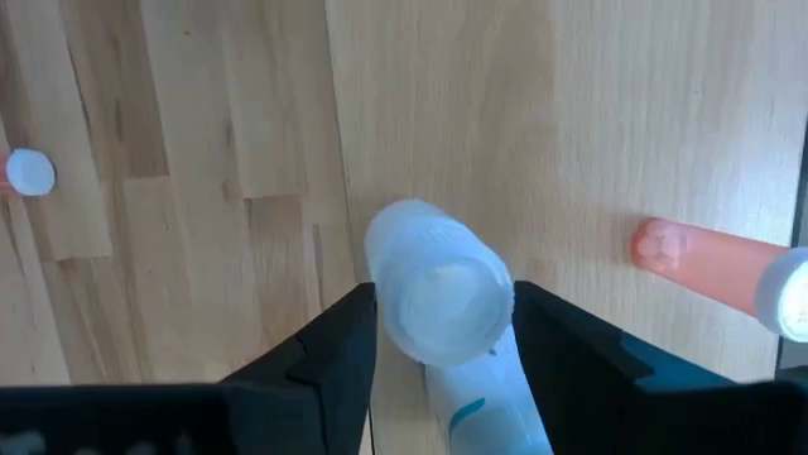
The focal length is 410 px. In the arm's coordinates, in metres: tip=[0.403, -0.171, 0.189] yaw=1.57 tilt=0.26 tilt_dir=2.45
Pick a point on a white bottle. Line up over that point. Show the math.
White bottle: pixel (441, 301)
Going straight down, the gripper lands at: (451, 298)
Error right in the image ~ -0.006 m
Error up in the image ~ 0.004 m
Image right, in the arm's axes = (cos(yaw), sin(yaw)) = (cos(1.57), sin(1.57)) = (0.001, 1.000)
Image up, in the arm's axes = (-sin(yaw), cos(yaw)) = (-1.000, 0.001)
Move = error right * image right + error up * image up = -0.006 * (0.001, 1.000) + 0.004 * (-1.000, 0.001) = (-0.004, -0.006) m
New position = tip + move = (0.403, -0.171) + (-0.004, -0.006) = (0.399, -0.177) m
Length of the move = sqrt((-0.004)**2 + (-0.006)**2) = 0.007 m
Lined up before moving (within 0.02 m)? 0.007 < 0.02, so yes
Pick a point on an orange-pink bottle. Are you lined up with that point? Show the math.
Orange-pink bottle: pixel (707, 267)
Going straight down, the gripper lands at: (451, 298)
Error right in the image ~ 0.095 m
Error up in the image ~ 0.000 m
Image right, in the arm's axes = (cos(yaw), sin(yaw)) = (cos(1.57), sin(1.57)) = (0.001, 1.000)
Image up, in the arm's axes = (-sin(yaw), cos(yaw)) = (-1.000, 0.001)
Move = error right * image right + error up * image up = 0.095 * (0.001, 1.000) + 0.000 * (-1.000, 0.001) = (0.000, 0.095) m
New position = tip + move = (0.403, -0.171) + (0.000, 0.095) = (0.403, -0.076) m
Length of the move = sqrt(0.000**2 + 0.095**2) = 0.095 m
Lined up (within 0.02 m)? 0.095 >= 0.02, so no
